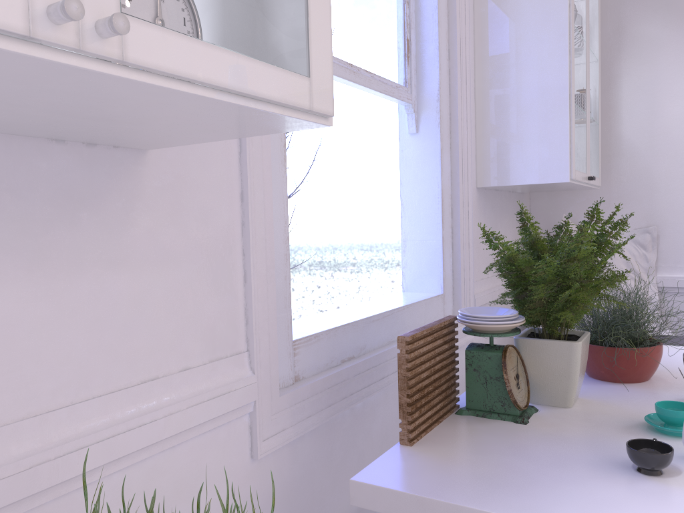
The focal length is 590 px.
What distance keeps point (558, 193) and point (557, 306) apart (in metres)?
2.06

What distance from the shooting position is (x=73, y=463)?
90 centimetres

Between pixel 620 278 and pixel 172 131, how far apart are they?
3.60ft

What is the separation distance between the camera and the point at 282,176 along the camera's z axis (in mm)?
1448

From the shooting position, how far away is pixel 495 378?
4.66 ft

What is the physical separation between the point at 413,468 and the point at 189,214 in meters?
0.65

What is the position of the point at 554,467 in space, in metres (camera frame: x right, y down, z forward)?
(0.40, 0.40, 1.13)

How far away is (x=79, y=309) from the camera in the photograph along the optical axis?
93 cm

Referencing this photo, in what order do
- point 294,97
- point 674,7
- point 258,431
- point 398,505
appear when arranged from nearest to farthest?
1. point 294,97
2. point 398,505
3. point 258,431
4. point 674,7

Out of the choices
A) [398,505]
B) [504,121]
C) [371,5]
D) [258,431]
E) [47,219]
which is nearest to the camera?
[47,219]

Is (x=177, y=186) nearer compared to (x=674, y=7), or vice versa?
(x=177, y=186)

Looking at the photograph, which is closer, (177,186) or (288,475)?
(177,186)

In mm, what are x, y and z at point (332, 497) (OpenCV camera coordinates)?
(-26, 645, 1581)

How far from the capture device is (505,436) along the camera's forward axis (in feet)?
4.26

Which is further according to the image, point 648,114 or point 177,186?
point 648,114

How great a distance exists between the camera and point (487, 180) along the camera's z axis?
8.38 feet

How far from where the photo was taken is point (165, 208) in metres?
1.08

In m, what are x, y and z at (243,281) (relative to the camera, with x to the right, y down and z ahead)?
(-0.21, 0.05, 1.27)

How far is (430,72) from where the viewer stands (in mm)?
2329

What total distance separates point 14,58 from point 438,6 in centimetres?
210

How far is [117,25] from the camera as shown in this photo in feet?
1.62

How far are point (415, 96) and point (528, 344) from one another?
123cm

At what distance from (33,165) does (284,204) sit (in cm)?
66
